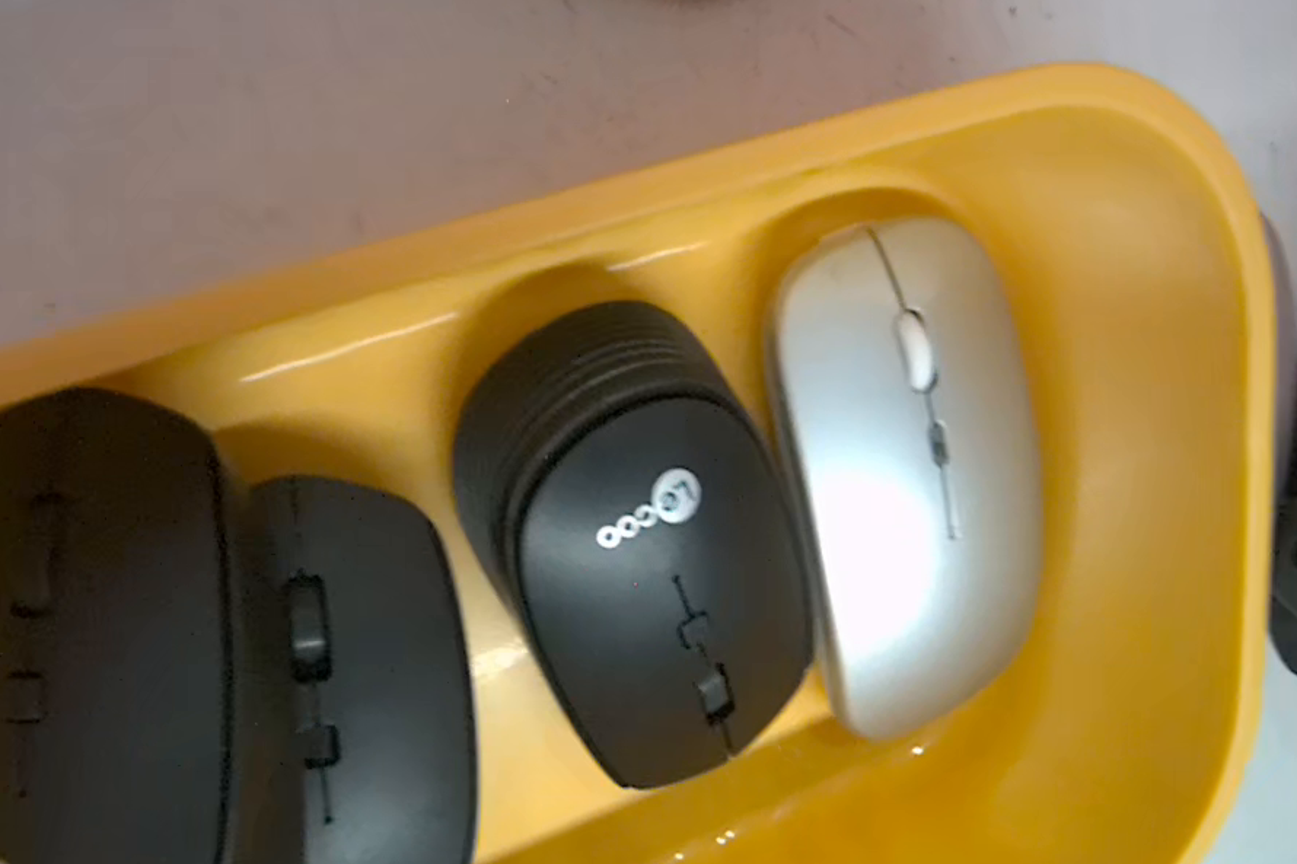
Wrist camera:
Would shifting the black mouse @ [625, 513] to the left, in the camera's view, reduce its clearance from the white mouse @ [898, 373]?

No

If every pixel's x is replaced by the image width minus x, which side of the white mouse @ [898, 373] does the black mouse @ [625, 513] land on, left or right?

Right

